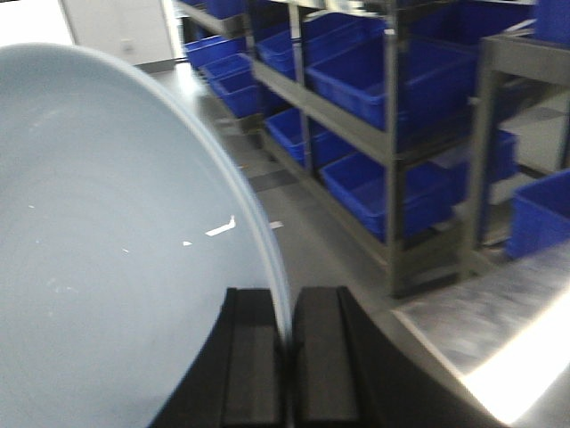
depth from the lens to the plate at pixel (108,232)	15.3 centimetres.
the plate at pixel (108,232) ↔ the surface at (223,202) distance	4.6 centimetres.
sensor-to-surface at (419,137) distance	135.8 centimetres.
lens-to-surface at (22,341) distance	15.7 centimetres.
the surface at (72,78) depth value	14.1 centimetres.
